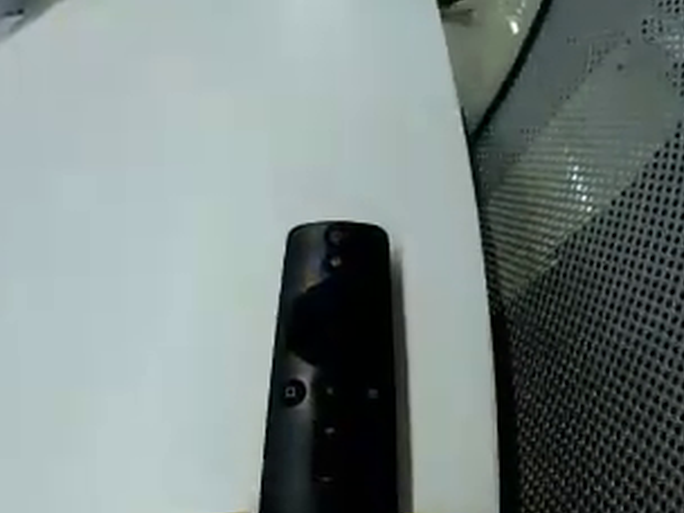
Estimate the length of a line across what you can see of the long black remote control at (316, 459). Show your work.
Physical size ≈ 3.5 cm
Edges: (264, 459), (397, 459)
Size in pixels = 397 - 264 = 133 px
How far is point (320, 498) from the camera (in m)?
0.110
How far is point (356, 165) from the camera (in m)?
0.211
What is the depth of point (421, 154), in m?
0.216
